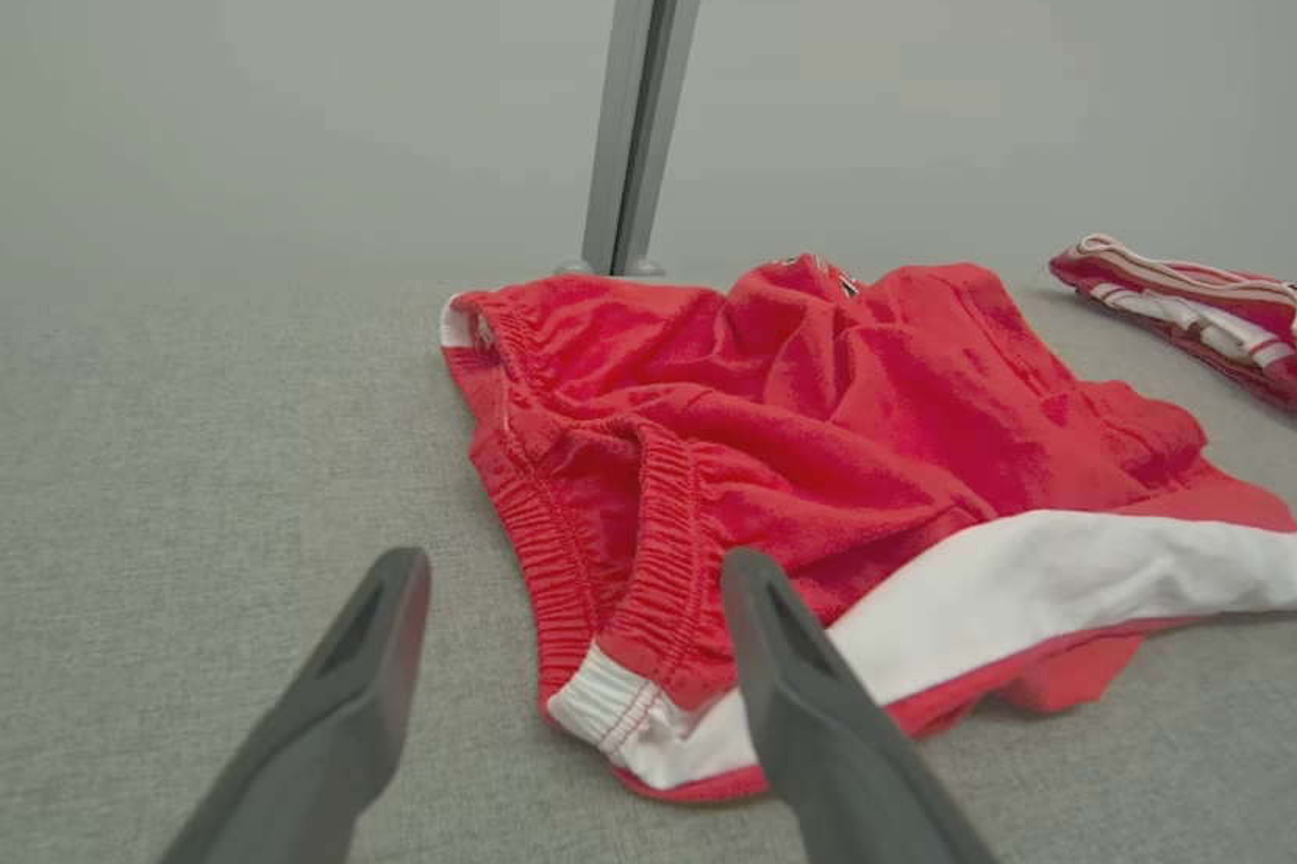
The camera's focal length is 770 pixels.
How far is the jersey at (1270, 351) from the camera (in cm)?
38.5
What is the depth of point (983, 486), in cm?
24.9
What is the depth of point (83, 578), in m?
0.202
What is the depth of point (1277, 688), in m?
0.227
